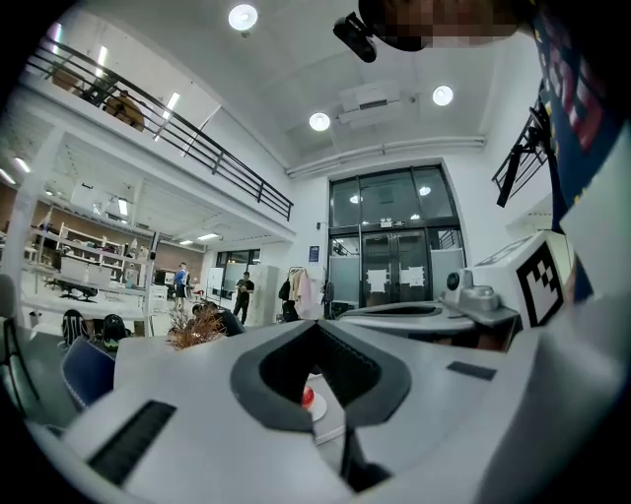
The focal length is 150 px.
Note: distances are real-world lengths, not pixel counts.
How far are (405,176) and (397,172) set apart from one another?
0.904 ft

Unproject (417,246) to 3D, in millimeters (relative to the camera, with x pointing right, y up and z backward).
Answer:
(2486, 63, -3204)

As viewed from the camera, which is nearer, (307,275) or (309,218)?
(307,275)

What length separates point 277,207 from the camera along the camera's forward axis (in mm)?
4300

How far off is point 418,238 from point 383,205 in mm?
1332

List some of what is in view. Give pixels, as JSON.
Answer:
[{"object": "apple", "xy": [308, 399]}]

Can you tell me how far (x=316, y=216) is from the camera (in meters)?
4.33

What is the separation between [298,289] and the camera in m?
3.39

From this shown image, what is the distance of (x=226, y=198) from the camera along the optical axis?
2547 millimetres

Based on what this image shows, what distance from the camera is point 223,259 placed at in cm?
614.8

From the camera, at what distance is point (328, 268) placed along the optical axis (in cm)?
410.9

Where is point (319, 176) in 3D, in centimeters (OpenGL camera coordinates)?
(16.1, 241.6, -465.8)

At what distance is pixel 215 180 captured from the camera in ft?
7.36

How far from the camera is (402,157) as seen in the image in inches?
137.47

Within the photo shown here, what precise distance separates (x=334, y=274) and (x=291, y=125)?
14.727ft

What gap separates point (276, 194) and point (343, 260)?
2.78 meters

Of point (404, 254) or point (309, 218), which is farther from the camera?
point (309, 218)
